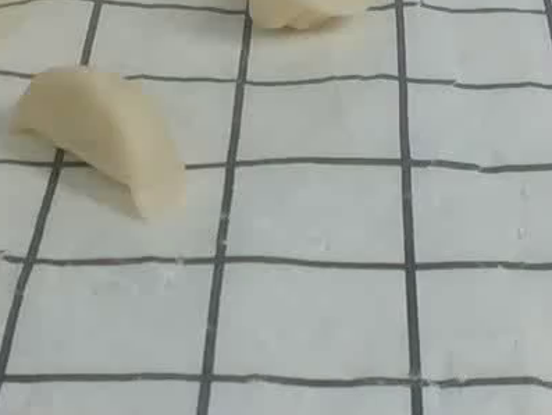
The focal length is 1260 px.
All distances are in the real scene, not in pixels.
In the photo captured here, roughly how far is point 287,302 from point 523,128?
0.320 feet

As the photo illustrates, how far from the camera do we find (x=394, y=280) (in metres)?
0.32

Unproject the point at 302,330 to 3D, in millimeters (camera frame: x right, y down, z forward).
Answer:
(6, 30, 302)

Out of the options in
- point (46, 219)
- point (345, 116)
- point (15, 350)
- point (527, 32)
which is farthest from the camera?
point (527, 32)

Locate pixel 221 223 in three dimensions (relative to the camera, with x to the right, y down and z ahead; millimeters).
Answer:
(-14, 4, 333)

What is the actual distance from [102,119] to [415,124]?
0.297 feet

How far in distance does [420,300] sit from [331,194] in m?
0.05

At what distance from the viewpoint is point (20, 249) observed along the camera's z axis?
327mm

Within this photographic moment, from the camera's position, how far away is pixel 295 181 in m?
0.35

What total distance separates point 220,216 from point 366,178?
42mm

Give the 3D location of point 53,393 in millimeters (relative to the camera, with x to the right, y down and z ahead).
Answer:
(-51, 43, 289)

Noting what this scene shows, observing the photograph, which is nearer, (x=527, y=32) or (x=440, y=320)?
(x=440, y=320)

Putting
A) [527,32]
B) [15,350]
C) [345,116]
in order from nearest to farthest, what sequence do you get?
1. [15,350]
2. [345,116]
3. [527,32]

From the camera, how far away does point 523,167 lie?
1.141ft

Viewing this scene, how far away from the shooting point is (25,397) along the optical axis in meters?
0.29

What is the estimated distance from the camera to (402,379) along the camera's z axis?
28.9 cm

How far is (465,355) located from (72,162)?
0.13 m

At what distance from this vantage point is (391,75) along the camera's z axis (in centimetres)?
38.4

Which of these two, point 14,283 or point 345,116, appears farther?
point 345,116

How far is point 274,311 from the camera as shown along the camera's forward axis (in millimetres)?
307

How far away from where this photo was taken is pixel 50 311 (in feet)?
1.01

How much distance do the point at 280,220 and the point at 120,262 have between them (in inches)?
1.72

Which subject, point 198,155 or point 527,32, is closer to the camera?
point 198,155
